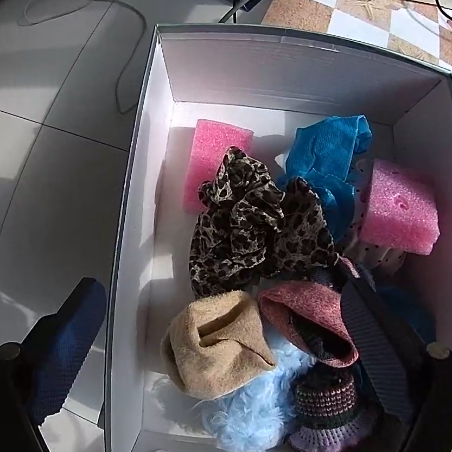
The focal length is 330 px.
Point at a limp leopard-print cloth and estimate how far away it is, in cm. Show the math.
Pixel: (256, 230)
Endpoints: (232, 146), (266, 276)
Size in the image = √((266 - 232)² + (276 - 146)²) = 134 px
True size ≈ 8.5 cm
Distance from the camera = focal length · true size / size in the image = 330 · 8.5 / 134 = 20.9 cm
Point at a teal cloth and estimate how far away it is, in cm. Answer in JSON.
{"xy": [322, 152], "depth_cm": 20.7}
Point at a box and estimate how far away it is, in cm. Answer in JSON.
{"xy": [271, 81], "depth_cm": 23.6}
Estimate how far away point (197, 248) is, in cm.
21.7
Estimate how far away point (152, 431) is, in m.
0.211
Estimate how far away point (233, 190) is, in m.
0.202
